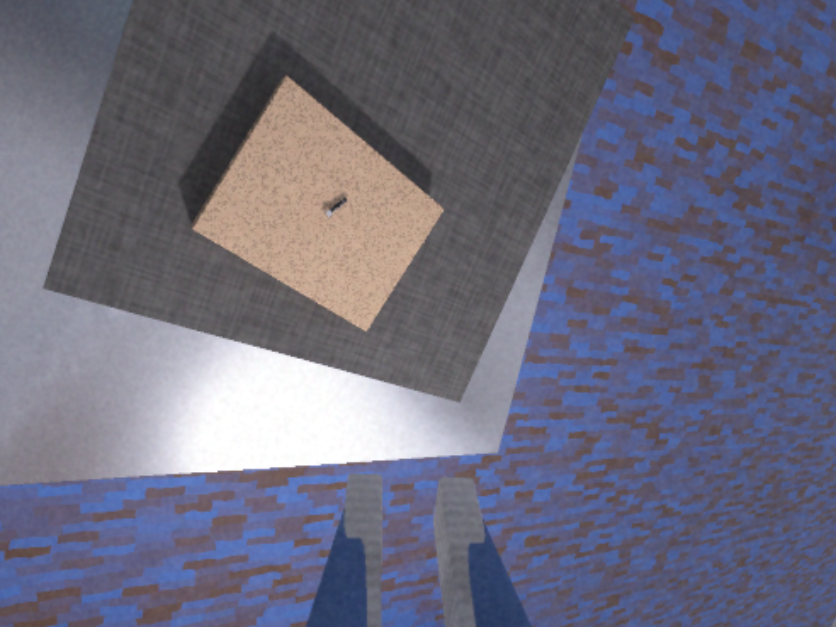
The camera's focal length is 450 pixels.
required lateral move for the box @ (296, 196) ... left
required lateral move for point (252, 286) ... left
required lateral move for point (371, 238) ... left
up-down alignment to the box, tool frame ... up: 0.9 in
